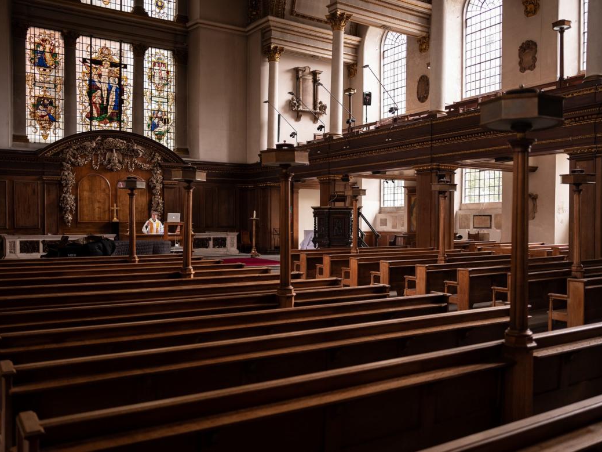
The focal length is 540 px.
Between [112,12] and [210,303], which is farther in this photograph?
[112,12]

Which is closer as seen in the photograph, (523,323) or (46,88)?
(523,323)

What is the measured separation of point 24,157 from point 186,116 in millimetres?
6383

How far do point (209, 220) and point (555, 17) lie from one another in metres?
13.7

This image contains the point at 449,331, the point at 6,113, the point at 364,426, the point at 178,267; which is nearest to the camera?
the point at 364,426

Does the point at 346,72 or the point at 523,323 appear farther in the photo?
the point at 346,72

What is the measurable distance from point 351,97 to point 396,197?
482 centimetres

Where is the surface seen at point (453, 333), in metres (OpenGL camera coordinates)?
(1.17, -0.83, -4.08)

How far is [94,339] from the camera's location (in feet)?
11.7

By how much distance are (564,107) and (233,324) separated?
932 cm

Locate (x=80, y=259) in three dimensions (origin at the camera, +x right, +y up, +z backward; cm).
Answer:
(-357, -54, -874)

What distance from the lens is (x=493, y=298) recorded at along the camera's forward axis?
7.36 meters

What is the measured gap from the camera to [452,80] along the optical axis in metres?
19.2

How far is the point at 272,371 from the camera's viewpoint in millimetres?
3248

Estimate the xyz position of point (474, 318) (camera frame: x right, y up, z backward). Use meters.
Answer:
(1.44, -0.76, -4.41)

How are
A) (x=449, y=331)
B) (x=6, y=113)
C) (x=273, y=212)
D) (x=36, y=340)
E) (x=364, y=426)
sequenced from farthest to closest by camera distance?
(x=273, y=212)
(x=6, y=113)
(x=449, y=331)
(x=36, y=340)
(x=364, y=426)

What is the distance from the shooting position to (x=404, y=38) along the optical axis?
21845 millimetres

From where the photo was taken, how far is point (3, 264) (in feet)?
26.8

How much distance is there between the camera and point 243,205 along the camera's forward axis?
2186cm

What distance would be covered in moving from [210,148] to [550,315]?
16763mm

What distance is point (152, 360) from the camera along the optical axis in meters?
2.99

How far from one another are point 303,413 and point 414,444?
29.4 inches

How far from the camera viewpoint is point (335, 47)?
701 inches
